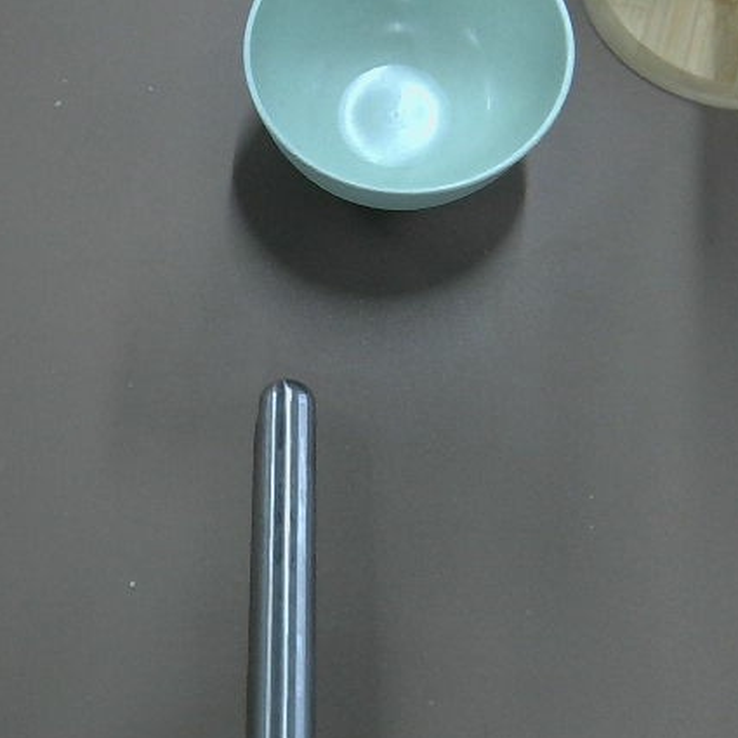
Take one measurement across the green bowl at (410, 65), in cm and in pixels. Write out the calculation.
Actual size ≈ 13.0 cm
Edges: (247, 75), (570, 75)
Size in the image = 570 - 247 = 323 px
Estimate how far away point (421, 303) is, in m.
0.359
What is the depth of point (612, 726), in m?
0.310
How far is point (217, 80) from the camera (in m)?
0.395
